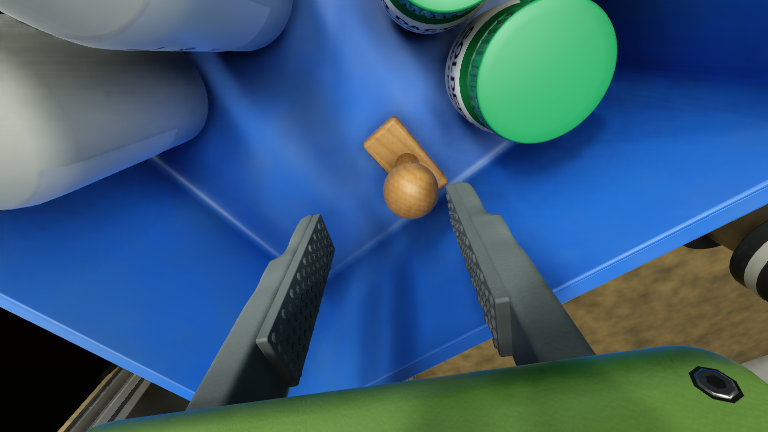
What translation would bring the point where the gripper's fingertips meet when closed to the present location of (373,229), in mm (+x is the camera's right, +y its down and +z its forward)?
(-11, 14, 107)

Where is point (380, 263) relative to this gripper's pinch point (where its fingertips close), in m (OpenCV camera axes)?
(-0.004, 0.040, 0.087)

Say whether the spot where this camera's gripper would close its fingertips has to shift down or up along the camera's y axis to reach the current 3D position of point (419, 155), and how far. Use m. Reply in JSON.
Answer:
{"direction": "up", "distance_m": 0.039}

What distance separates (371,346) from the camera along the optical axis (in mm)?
177

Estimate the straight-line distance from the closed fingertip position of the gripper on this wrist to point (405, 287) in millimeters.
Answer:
68

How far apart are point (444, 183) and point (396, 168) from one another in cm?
6.3

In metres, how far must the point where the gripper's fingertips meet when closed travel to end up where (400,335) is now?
0.074

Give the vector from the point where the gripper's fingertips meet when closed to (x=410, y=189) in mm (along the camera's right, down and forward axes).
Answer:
(12, -11, 6)

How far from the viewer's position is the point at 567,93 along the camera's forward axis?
5.15 inches

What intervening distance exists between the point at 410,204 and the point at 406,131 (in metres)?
0.066

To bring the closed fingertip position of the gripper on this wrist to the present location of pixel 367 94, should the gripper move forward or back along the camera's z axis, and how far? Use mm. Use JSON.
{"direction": "forward", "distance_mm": 54}

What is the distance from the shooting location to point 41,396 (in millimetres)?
1002

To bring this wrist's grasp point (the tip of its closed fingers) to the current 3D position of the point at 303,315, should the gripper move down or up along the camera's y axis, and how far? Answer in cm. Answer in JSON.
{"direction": "down", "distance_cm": 3.6}

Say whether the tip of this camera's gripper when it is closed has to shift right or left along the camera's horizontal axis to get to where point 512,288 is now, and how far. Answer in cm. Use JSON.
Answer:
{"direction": "right", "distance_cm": 2.9}

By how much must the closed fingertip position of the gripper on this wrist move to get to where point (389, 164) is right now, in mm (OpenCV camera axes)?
(2, -34, 59)

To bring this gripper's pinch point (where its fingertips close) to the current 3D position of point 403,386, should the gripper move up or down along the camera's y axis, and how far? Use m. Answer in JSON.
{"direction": "down", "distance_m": 0.029}

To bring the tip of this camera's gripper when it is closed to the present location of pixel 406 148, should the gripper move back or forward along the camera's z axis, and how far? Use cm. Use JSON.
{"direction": "forward", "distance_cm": 5.4}

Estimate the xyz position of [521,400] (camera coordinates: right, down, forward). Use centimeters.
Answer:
(1.8, 2.4, 3.9)

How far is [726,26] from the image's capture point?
0.111 m
